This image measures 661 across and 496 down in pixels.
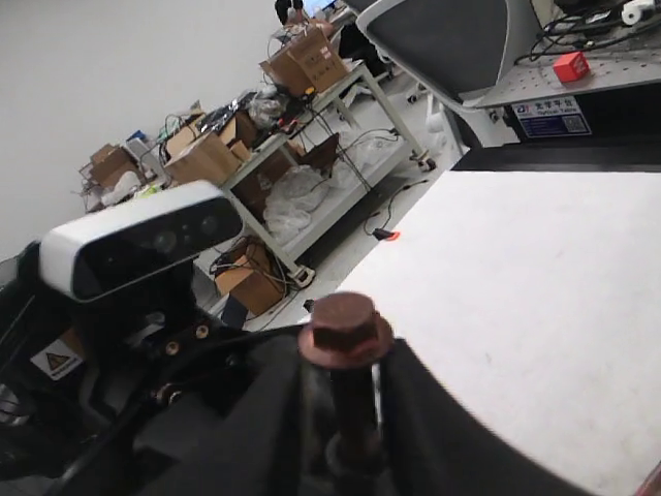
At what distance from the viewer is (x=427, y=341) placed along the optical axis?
0.591 m

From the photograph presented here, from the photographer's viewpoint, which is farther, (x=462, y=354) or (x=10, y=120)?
(x=10, y=120)

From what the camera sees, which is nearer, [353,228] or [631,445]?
[631,445]

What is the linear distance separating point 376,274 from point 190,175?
4.975 feet

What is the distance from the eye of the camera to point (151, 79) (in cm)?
329.4

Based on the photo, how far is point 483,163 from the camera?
2.701ft

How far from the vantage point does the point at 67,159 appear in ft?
10.589

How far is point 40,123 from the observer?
10.290 ft

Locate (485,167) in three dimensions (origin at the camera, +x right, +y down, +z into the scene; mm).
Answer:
(238, -93, 809)

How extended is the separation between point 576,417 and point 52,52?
11.497 ft

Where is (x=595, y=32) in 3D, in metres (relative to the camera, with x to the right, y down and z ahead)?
(0.380, -0.284, 0.749)

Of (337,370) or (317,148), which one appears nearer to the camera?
(337,370)

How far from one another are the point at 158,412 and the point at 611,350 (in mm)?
395

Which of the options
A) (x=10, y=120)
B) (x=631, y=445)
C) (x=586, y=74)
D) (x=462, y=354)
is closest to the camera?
(x=631, y=445)

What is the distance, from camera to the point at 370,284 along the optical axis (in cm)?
75.0

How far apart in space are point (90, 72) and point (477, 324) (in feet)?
10.789

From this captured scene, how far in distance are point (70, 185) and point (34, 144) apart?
0.315 metres

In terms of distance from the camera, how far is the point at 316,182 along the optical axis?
2.522 metres

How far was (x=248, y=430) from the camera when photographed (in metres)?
0.081

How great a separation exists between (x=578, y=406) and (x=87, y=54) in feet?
11.338

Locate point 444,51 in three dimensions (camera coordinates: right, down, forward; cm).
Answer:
(26.0, -42.1, 122.5)

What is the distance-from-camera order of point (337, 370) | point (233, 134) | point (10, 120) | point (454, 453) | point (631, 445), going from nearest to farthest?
1. point (454, 453)
2. point (337, 370)
3. point (631, 445)
4. point (233, 134)
5. point (10, 120)

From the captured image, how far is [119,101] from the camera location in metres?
3.260
